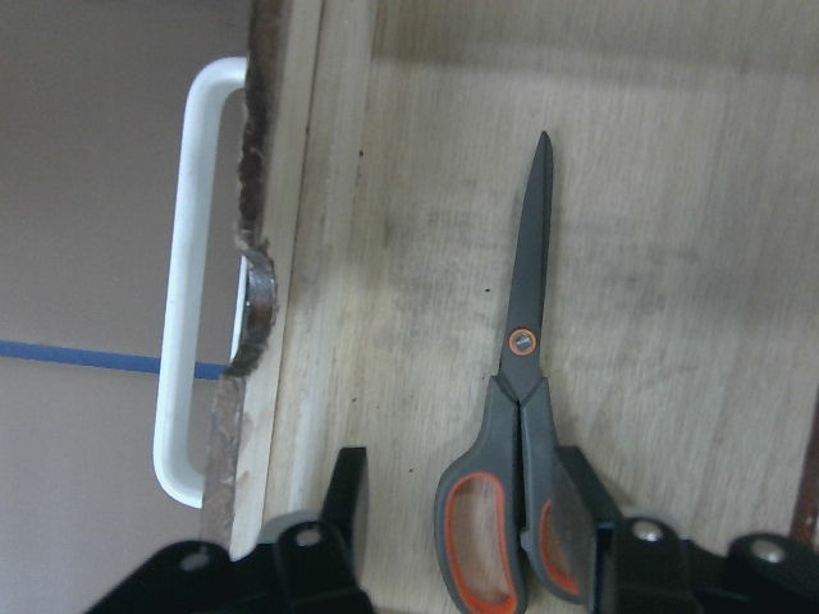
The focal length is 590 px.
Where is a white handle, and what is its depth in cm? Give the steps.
Location: (220, 77)
Edge pixels: (174, 497), (218, 60)
Apparent size = √((218 - 174)² + (497 - 60)²) = 439 px
Real size ≈ 15.8 cm
Depth = focal length · real size / apparent size = 590 · 15.8 / 439 = 21.2 cm
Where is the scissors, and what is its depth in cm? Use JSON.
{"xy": [495, 491], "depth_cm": 23.0}
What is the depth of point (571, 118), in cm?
22.2
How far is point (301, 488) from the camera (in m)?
0.23
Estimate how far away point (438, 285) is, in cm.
23.4
